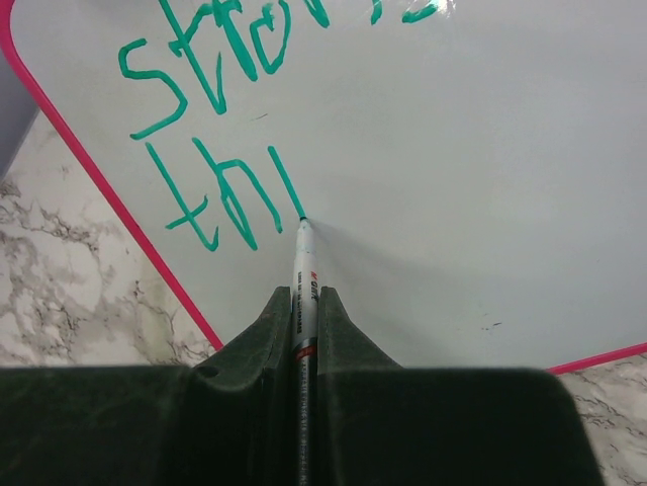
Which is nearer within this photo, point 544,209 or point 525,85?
point 525,85

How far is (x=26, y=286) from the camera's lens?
40.7 cm

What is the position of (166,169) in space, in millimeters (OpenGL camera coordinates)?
(-74, 35, -183)

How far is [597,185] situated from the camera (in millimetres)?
174

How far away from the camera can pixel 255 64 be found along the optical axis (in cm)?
16.0

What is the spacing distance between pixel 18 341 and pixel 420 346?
15.91 inches

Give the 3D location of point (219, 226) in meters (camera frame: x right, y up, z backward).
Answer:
(-0.052, 0.009, -0.194)

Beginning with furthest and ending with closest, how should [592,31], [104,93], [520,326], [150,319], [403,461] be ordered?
[150,319], [520,326], [104,93], [592,31], [403,461]

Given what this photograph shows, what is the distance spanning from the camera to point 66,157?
0.43 meters

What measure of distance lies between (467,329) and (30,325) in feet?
1.36

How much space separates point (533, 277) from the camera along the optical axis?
0.640 ft

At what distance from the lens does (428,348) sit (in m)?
0.22

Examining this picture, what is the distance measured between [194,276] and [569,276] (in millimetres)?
190

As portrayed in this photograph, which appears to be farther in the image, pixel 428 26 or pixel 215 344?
pixel 215 344

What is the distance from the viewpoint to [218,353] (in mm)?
86

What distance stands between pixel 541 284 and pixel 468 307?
0.121 ft

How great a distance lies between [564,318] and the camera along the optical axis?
204 mm

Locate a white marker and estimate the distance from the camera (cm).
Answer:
(305, 272), 14.4 cm
